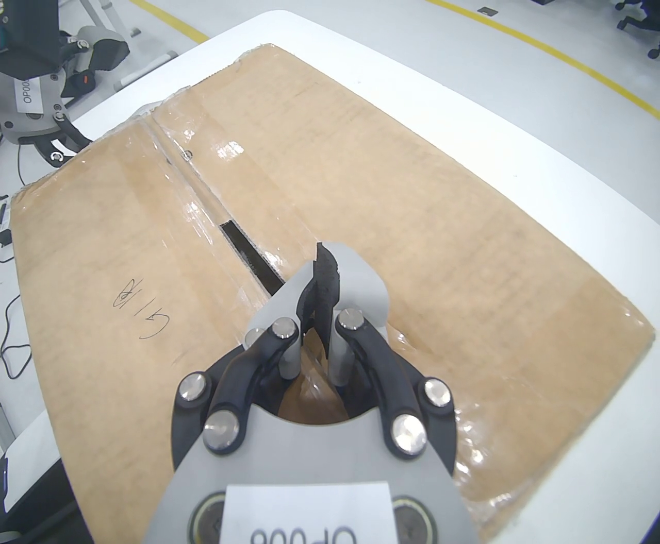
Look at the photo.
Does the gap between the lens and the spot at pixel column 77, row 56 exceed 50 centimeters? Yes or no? no
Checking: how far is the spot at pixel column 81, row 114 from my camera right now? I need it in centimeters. about 143 centimeters
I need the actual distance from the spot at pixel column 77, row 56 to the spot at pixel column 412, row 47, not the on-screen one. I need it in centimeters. about 186 centimeters
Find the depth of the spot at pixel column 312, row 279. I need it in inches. about 4 inches
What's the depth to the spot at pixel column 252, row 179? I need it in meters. about 0.15 meters
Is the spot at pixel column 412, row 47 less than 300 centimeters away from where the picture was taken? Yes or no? yes
